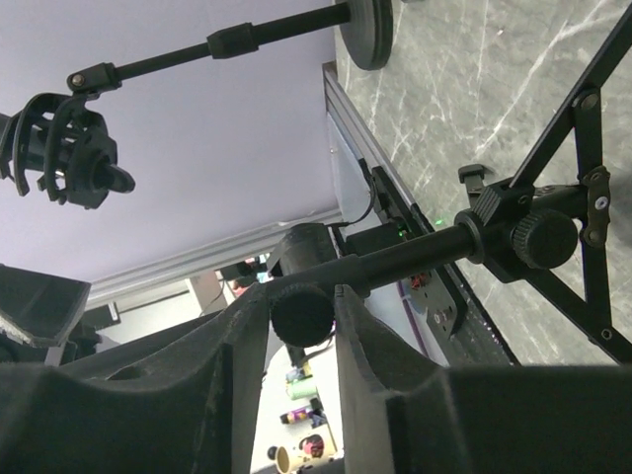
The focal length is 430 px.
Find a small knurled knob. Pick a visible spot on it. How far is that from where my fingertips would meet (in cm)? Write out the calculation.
Where the fingertips would meet: pixel (300, 289), depth ≈ 14.9 cm
Small knurled knob: pixel (545, 237), depth ≈ 15.8 cm
Ahead = object depth − fingertip depth = 15.8 − 14.9 = 0.9 cm
Right of the fingertips ≈ 9.1 cm
Down from the fingertips ≈ -1.8 cm
Distance = √(ahead² + right² + down²) = √(0.9² + 9.1² + (-1.8)²) = 9.3 cm
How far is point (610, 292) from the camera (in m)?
0.207
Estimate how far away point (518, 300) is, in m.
0.292
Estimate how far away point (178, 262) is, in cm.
80.3
